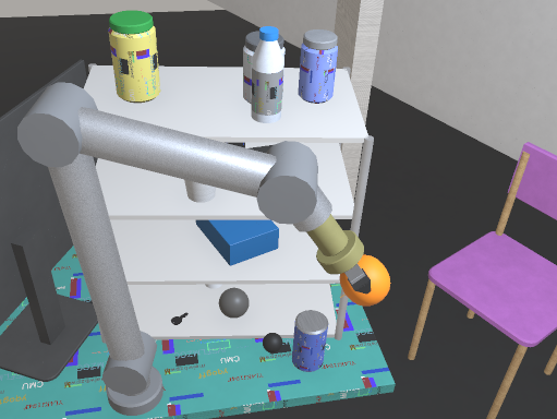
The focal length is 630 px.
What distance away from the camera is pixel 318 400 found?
1253 mm

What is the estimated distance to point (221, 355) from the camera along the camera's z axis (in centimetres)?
130.9

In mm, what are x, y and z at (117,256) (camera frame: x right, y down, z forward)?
(-258, 76, 1003)

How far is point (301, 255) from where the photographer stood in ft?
4.311

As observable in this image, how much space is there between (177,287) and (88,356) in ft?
0.848

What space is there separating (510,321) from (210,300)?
1.128 m

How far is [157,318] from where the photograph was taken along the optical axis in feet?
4.504

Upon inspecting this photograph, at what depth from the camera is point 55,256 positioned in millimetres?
1295

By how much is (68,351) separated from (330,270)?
2.123 feet

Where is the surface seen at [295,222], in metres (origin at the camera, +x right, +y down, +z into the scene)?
(0.024, 0.018, 0.882)

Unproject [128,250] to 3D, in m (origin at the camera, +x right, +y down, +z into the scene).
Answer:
(-0.312, 0.085, 1.304)

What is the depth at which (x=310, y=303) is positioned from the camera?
4.688ft

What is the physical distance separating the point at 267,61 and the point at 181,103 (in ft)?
0.643

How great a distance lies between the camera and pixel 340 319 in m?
1.318

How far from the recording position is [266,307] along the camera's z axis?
141.4 cm

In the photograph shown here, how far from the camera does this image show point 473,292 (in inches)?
85.16
